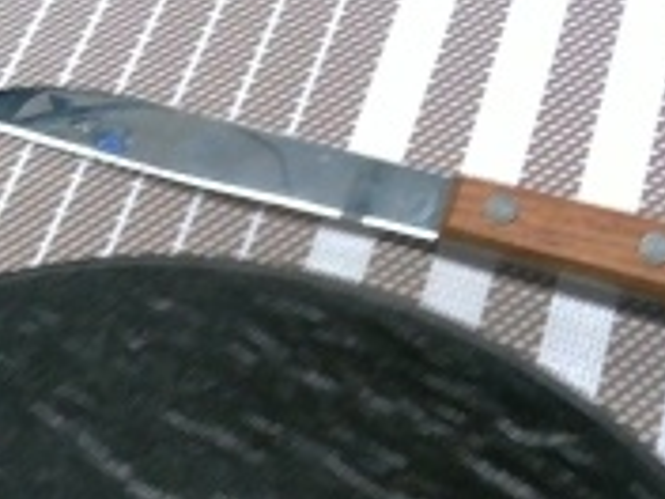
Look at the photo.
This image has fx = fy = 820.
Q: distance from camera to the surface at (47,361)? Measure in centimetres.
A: 12.8 cm
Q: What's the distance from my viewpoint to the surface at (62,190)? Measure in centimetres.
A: 16.4 cm
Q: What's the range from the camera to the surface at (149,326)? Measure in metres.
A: 0.129 m
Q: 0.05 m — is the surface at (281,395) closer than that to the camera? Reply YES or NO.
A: NO
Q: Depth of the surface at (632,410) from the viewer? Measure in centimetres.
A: 14.0 cm
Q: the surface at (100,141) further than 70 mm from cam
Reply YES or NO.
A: YES
